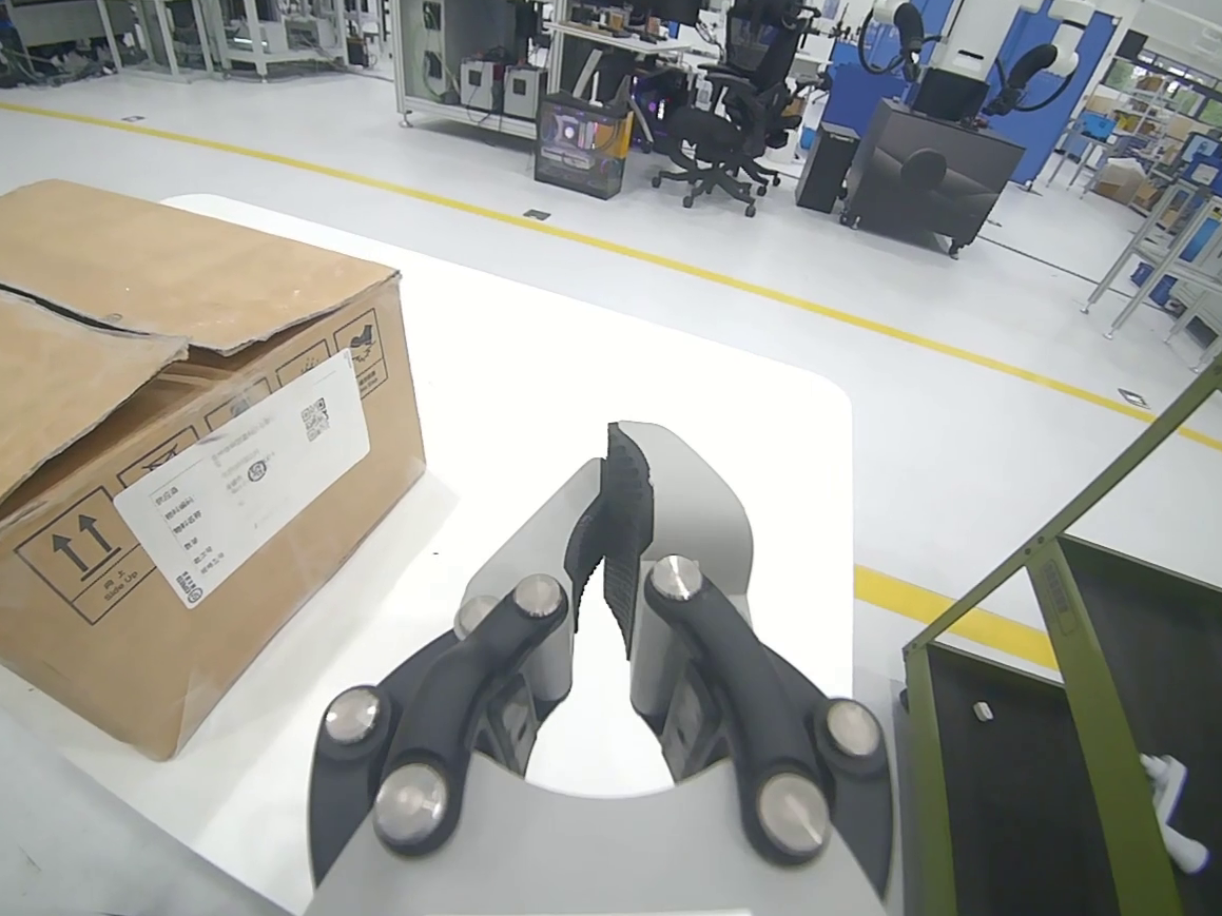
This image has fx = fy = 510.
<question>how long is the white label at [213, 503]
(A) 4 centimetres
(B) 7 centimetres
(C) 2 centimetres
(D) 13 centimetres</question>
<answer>D</answer>
